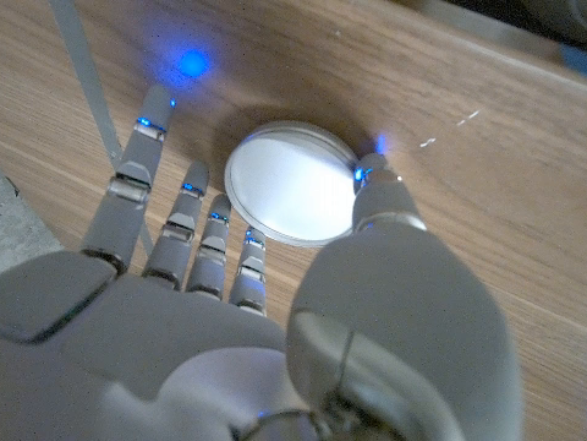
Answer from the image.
the spot at 26,252 further from lens than the spot at 144,23
True or false? true
Looking at this photo, would you say the spot at 62,101 is nearer to the camera than the spot at 228,53? True or false? false
Depth reading at the spot at 269,37? around 12.8 centimeters
Depth to the spot at 468,56, please. around 11.4 centimeters
Determine whether the spot at 346,108 is positioned at a distance of less than 6 centimeters from the camera. True or false? false
How much distance lies between the spot at 62,101 and the spot at 468,56, point to point? around 27.8 centimeters
How far apart, point to point, are the spot at 26,252 and the spot at 269,37? around 50.7 centimeters
Using depth, how far is the spot at 346,108 from the spot at 228,53? around 6.6 centimeters
